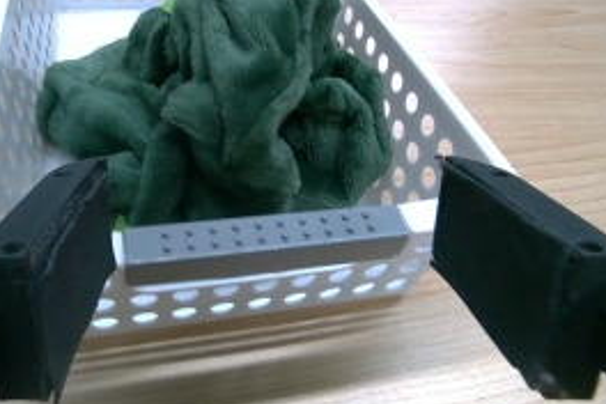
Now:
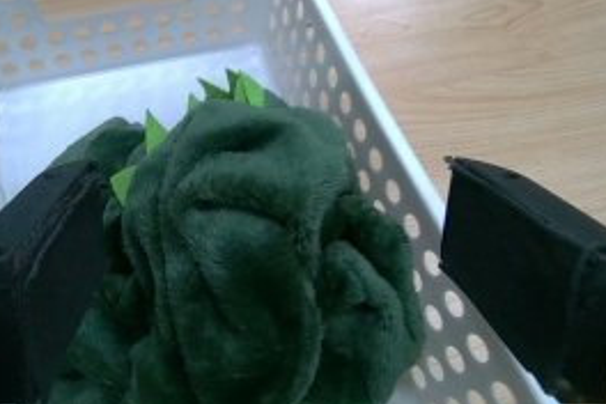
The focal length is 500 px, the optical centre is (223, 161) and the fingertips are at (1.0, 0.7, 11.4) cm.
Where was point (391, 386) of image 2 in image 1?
[362, 181]
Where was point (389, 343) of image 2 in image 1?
[361, 140]
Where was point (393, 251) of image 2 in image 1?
[369, 81]
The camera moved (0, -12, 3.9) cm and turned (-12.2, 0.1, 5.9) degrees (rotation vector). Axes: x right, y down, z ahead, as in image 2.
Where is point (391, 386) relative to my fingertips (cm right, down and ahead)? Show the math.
Match in image 1: (362, 181)
Lens distortion: small
With the camera's turn undone = (362, 181) rotated by (12.2, -0.1, -5.9) degrees = (359, 59)
Parallax in y = 59 - 386 = -327 px
Pixels from centre = 59 - 161 = -102 px
Depth = (focal length · move down - pixels from centre · move ahead) / parallax = (500 · (-12) - (-102) · 3.9) / (-327) = (-6000 - (-397.8)) / (-327) = -5602.2 / (-327) = 17.1 cm
Right of the camera = (x - centre x) · depth / focal length = (391 - 223) · 17.1 / 500 = 5.7 cm
Down from the camera = (y - centre y) · depth / focal length = (386 - 161) · 17.1 / 500 = 7.7 cm
From the fingertips = (right, down, depth) - fingertips = (5.7, 7.7, 17.1) - (1.0, 0.7, 11.4) = (4.7, 7.0, 5.7) cm
Would closing now pinch that exact spot? no
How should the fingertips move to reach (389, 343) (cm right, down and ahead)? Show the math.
Match in image 1: (361, 140)
Lens distortion: small
With the camera's turn undone = (361, 140) rotated by (12.2, -0.1, -5.9) degrees = (356, 16)
Parallax in y = 16 - 343 = -327 px
Pixels from centre = 16 - 161 = -145 px
Depth = (focal length · move down - pixels from centre · move ahead) / parallax = (500 · (-12) - (-145) · 3.9) / (-327) = (-6000 - (-565.5)) / (-327) = -5434.5 / (-327) = 16.6 cm
Right of the camera = (x - centre x) · depth / focal length = (389 - 223) · 16.6 / 500 = 5.5 cm
Down from the camera = (y - centre y) · depth / focal length = (343 - 161) · 16.6 / 500 = 6.0 cm
From the fingertips = (right, down, depth) - fingertips = (5.5, 6.0, 16.6) - (1.0, 0.7, 11.4) = (4.5, 5.3, 5.2) cm
Would closing now pinch that exact spot? no
